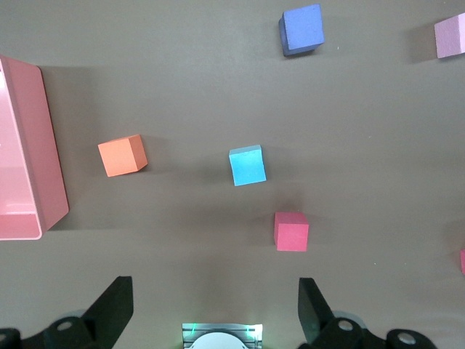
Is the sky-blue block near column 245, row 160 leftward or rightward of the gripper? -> right
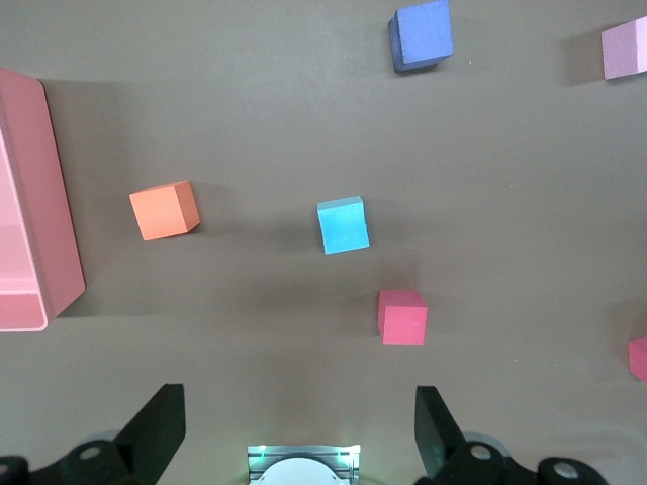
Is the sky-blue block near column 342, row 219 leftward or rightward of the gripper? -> right
